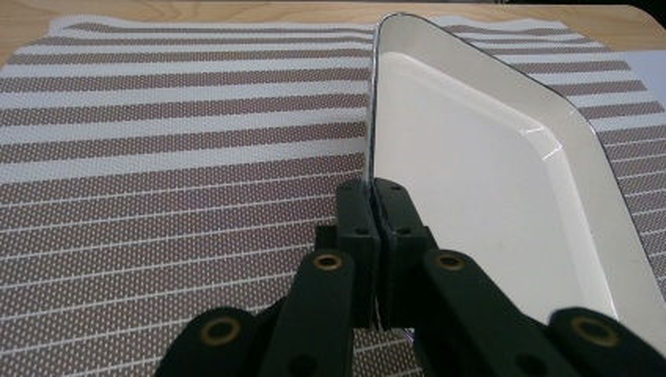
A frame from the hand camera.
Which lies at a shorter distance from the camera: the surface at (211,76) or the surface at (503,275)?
surface at (503,275)
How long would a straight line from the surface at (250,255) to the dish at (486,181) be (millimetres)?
129
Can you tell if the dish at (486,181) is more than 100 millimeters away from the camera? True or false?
true
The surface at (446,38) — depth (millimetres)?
184
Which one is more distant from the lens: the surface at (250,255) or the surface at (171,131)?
surface at (171,131)
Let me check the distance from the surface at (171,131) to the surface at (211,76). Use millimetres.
46
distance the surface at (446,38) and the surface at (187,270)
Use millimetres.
177
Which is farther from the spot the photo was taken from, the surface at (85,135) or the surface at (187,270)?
surface at (85,135)
